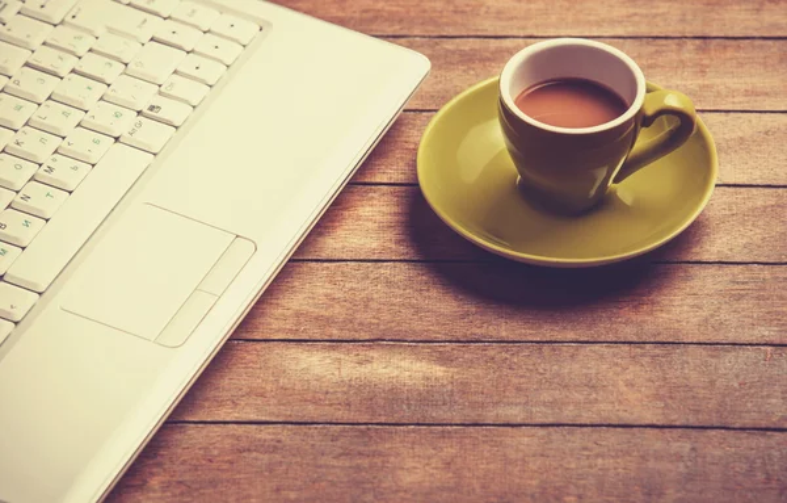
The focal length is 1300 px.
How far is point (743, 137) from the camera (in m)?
0.637
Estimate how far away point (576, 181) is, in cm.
57.9
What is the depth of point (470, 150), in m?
0.633
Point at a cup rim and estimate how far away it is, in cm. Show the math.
Position in the image: (571, 42)
Endpoints: (500, 78), (644, 89)
Span in pixels = √((644 - 500)² + (89 - 78)²) = 144 px
Real span ≈ 6.5 cm
Depth = focal length × real span / span in pixels = 1300 × 6.5 / 144 = 58.7 cm
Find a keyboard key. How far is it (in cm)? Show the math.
Position in the image: (155, 62)
Endpoints: (126, 71), (185, 53)
Span in pixels = √((185 - 126)² + (71 - 53)²) = 62 px
Real span ≈ 2.9 cm
Depth = focal length × real span / span in pixels = 1300 × 2.9 / 62 = 60.8 cm
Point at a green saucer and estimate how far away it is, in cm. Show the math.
Position in the image: (533, 230)
Endpoints: (420, 170), (698, 214)
Span in pixels = √((698 - 420)² + (214 - 170)²) = 281 px
Real span ≈ 13.1 cm
Depth = focal length × real span / span in pixels = 1300 × 13.1 / 281 = 60.6 cm
